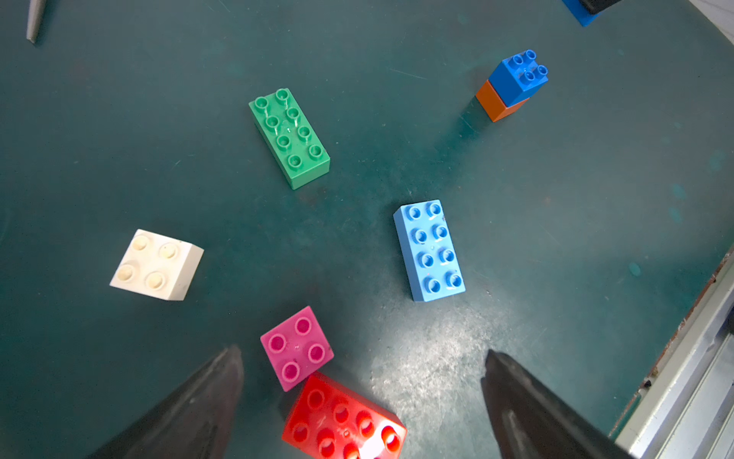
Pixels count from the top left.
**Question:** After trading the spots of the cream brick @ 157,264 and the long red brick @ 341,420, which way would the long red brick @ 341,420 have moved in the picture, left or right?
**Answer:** Left

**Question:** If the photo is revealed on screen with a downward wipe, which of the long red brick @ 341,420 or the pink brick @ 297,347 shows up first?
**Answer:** The pink brick

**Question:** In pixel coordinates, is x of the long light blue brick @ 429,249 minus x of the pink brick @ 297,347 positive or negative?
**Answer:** Positive

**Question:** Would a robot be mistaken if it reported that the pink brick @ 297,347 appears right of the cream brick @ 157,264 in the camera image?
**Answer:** No

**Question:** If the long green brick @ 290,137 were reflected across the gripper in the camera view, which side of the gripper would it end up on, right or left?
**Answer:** Right

